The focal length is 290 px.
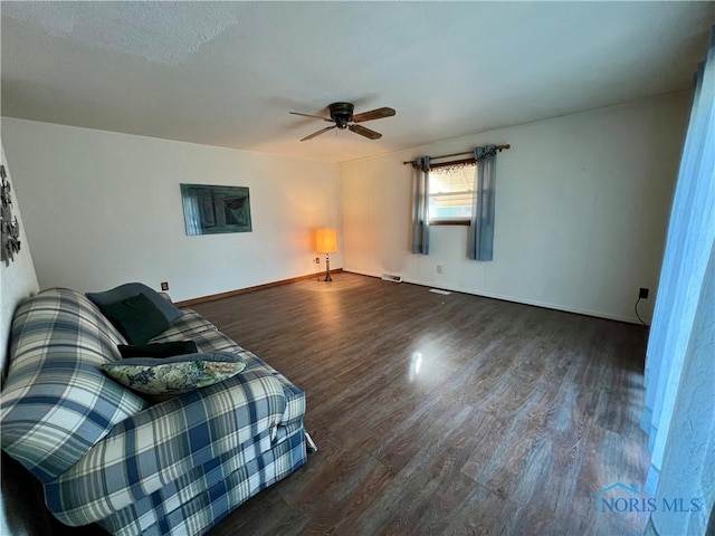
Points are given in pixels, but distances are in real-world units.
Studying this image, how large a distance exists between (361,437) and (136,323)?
1.73 metres

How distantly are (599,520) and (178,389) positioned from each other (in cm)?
178

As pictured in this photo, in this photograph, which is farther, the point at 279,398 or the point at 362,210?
the point at 362,210

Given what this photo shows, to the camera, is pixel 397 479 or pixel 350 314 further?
pixel 350 314

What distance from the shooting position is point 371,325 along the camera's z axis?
3217mm

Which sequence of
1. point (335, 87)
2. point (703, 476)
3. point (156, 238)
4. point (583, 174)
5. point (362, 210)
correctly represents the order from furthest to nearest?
point (362, 210) > point (156, 238) > point (583, 174) > point (335, 87) > point (703, 476)

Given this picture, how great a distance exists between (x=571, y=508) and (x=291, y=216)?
4.80 meters

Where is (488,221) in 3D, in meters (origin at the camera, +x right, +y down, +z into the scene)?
(1.73, -0.61, 3.83)

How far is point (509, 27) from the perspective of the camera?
5.30ft

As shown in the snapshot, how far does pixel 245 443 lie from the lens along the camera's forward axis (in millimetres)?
1229

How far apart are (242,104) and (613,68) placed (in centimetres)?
294

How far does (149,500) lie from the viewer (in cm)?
103

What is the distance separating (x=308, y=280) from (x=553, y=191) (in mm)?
3907

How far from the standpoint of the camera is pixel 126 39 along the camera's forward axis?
5.33ft

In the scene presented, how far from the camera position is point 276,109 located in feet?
9.02

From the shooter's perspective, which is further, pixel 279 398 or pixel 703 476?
pixel 279 398

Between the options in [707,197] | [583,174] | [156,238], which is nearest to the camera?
[707,197]

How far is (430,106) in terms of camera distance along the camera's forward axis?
2.80 m

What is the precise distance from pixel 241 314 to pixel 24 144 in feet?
8.91

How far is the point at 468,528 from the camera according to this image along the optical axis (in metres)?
1.17

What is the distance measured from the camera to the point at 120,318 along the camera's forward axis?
201 centimetres

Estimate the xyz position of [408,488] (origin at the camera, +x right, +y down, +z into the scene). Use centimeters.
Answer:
(24, 102, 134)

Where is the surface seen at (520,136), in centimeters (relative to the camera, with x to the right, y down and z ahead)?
(197, -159, 352)
